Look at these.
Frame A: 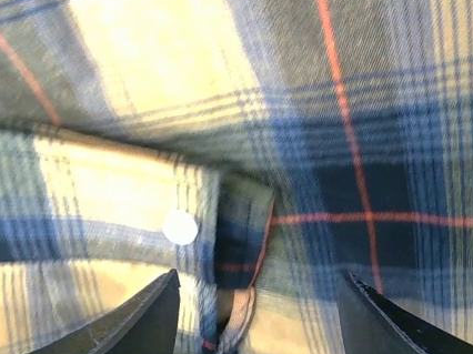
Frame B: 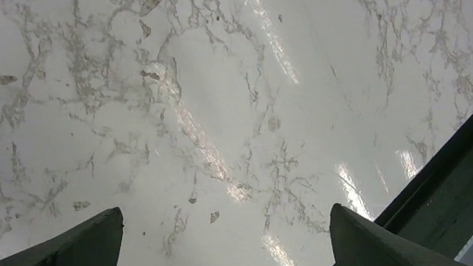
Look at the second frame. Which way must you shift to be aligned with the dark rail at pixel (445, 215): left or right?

right

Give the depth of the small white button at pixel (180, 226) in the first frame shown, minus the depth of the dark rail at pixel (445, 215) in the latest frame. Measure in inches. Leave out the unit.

-11.8

